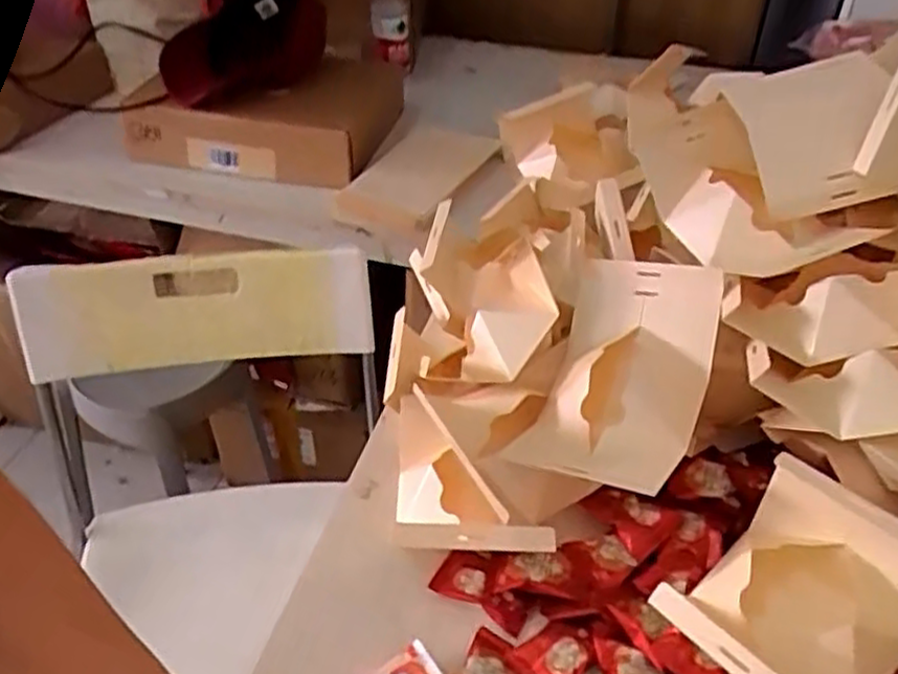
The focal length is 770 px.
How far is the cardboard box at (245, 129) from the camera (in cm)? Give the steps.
Edges: (124, 113), (386, 136)
Real size ≈ 39.8 cm
Apparent size = √((386 − 124)² + (136 − 113)²) = 263 px
Depth = focal length × real size ÷ apparent size = 770 × 39.8 ÷ 263 = 116.5 cm
